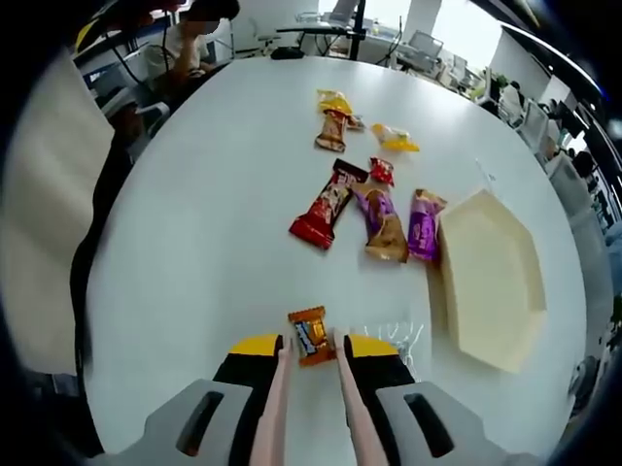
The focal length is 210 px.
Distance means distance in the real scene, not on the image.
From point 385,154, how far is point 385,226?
128 mm

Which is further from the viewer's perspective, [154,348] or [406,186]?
[406,186]

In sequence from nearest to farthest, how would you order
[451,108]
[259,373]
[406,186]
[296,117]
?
[259,373], [406,186], [296,117], [451,108]

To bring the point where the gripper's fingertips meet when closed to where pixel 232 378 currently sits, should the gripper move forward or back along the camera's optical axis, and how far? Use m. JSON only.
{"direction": "back", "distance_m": 0.068}

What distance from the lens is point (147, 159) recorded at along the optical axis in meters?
0.213

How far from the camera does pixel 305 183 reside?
0.202 meters

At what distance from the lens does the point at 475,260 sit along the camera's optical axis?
17.3 centimetres

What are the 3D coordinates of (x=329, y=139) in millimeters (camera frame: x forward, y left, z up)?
(222, -18, 119)

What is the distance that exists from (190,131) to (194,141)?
0.038 m

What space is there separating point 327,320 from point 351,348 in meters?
0.059

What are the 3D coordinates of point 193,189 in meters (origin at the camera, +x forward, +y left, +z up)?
(0.191, 0.131, 0.055)

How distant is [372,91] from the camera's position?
0.328 meters

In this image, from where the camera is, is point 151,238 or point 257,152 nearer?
point 151,238

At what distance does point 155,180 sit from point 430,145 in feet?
1.289

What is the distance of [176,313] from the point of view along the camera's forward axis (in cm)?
13.7

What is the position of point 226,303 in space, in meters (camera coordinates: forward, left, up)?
(0.146, 0.069, -0.050)

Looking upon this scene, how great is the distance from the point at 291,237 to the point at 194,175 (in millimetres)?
141

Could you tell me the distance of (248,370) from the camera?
66mm

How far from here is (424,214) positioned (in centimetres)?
17.6

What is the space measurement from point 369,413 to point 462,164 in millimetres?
346

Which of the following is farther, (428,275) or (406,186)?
(406,186)

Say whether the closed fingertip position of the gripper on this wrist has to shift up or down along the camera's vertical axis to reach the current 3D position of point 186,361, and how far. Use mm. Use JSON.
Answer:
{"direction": "down", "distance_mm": 43}

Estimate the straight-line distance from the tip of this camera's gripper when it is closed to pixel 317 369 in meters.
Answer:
0.041

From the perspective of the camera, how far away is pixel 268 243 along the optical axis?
17.1cm

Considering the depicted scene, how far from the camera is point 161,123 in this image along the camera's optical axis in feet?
1.971

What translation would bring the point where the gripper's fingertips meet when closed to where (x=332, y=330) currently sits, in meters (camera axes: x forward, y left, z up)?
(0.016, -0.002, -0.013)

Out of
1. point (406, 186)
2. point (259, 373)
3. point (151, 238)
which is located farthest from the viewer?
point (406, 186)
